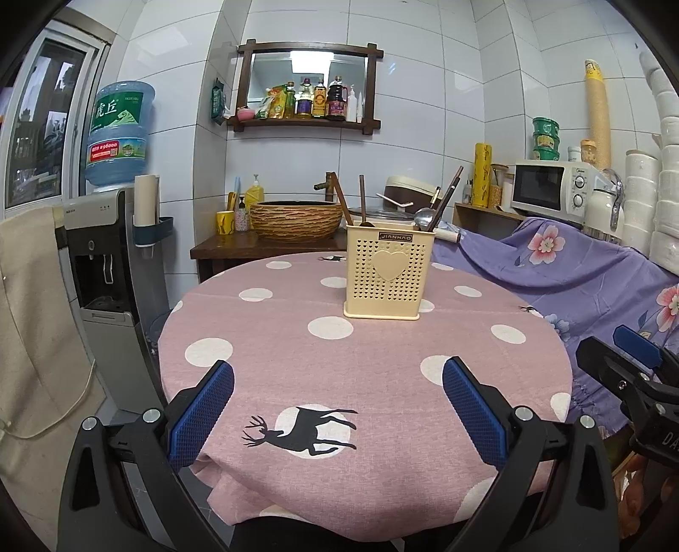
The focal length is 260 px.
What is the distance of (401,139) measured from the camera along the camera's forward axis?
3.999ft

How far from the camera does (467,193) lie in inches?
51.29

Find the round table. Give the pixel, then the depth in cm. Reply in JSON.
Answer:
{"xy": [361, 352], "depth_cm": 34.7}

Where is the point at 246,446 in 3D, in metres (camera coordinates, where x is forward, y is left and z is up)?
(0.190, 0.083, -0.145)

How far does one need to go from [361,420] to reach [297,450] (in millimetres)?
72

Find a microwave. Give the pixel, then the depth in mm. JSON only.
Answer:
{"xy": [551, 187], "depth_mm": 745}

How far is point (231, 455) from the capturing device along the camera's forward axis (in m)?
0.179

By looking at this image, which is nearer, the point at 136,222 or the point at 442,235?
the point at 136,222

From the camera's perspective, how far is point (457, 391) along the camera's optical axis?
9.4 cm

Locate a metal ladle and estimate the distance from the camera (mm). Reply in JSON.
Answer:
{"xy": [423, 218], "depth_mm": 422}

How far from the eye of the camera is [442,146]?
125.1cm

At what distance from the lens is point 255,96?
1061mm

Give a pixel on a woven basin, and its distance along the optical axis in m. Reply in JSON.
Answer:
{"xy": [296, 218], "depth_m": 0.891}

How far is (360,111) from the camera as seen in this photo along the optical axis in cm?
110.0

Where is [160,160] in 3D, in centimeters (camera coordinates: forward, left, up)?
(75.4, 69.9, 48.8)

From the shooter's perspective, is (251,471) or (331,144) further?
(331,144)

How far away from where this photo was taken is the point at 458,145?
125.4 centimetres

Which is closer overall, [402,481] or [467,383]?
[467,383]

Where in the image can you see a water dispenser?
(114, 237)

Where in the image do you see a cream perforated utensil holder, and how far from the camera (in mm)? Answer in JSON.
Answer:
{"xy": [388, 274], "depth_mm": 409}

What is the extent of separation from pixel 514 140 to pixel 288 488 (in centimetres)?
158.5

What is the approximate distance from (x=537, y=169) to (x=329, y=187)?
0.987 metres

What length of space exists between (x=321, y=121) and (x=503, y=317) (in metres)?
1.124
